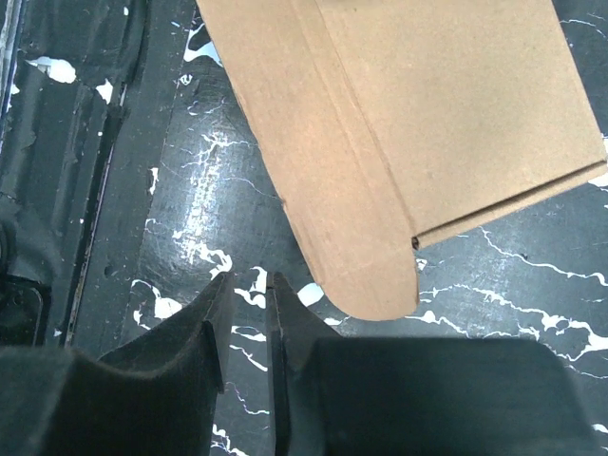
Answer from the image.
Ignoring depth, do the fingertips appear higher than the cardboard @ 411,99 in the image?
no
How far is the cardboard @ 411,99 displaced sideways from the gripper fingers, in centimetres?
7 cm to the right
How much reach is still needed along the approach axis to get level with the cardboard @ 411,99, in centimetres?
8 cm
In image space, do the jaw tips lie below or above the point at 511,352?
above
